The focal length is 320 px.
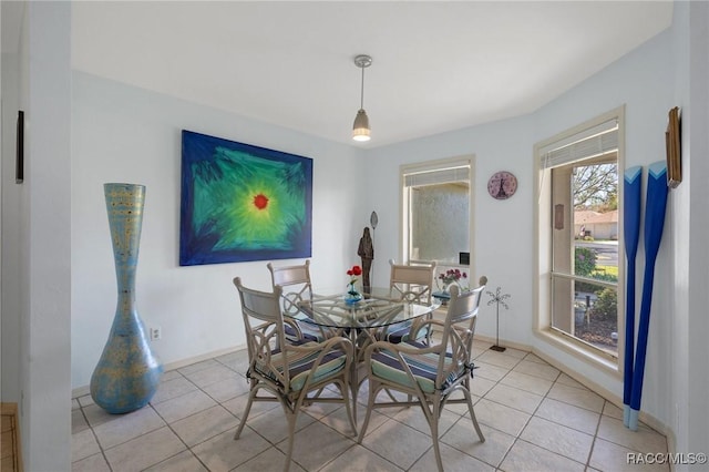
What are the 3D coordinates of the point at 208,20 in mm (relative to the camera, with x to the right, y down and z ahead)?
(-870, -1287, 1940)

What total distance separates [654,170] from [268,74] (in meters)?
2.74

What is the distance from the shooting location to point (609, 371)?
246 cm

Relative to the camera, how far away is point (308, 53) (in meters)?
2.29

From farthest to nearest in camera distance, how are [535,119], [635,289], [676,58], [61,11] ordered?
1. [535,119]
2. [635,289]
3. [676,58]
4. [61,11]

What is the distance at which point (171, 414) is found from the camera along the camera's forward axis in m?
2.28

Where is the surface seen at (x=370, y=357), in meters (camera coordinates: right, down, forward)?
(0.10, 0.74, 1.99)

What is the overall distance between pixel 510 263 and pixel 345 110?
2435 mm

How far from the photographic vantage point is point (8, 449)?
1.92 metres

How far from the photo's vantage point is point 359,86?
2.80 metres

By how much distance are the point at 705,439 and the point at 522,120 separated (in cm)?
310

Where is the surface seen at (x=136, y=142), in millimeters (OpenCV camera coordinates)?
(-1867, -803, 2785)

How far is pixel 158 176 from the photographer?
292 cm

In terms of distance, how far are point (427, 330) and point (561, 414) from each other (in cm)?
105

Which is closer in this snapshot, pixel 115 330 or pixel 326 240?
pixel 115 330

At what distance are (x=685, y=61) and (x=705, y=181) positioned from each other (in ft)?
2.08

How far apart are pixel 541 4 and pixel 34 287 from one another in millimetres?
2804

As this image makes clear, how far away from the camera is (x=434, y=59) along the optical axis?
7.69ft

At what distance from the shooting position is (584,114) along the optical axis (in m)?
2.71

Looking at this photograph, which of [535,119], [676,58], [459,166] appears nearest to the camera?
[676,58]

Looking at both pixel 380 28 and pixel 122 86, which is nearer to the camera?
pixel 380 28

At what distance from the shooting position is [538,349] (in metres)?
3.32

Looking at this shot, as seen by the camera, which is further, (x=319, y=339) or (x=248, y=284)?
(x=248, y=284)
